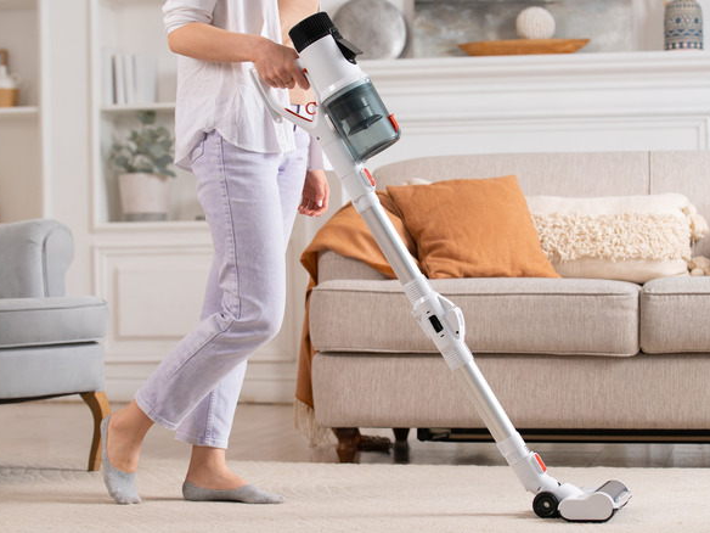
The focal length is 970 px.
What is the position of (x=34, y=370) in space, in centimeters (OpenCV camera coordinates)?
(-67, 22, 204)

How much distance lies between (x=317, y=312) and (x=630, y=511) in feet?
3.01

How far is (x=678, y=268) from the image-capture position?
8.28 feet

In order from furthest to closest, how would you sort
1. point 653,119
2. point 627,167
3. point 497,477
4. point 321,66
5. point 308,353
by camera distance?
1. point 653,119
2. point 627,167
3. point 308,353
4. point 497,477
5. point 321,66

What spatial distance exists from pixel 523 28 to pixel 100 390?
2.14 meters

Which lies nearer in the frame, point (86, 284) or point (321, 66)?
point (321, 66)

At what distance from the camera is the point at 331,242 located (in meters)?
2.43

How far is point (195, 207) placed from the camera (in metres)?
4.03

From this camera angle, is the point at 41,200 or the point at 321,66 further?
the point at 41,200

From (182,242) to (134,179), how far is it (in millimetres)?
317

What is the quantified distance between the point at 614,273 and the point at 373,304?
72 centimetres

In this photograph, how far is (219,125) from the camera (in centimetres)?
154

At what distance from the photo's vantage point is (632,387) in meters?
2.10

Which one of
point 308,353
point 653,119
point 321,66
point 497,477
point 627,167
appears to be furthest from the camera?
point 653,119

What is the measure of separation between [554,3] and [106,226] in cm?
192

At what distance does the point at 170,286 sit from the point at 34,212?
780mm

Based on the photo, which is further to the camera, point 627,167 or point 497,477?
point 627,167

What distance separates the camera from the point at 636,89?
3.47 meters

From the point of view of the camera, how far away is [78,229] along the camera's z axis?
3.87 metres

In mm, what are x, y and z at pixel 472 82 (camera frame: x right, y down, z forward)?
(429, -674, 3547)

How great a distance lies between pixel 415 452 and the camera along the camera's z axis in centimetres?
247

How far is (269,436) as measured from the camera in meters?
2.79

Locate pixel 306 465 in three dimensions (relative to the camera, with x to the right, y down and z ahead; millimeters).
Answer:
(-104, 431, 2110)
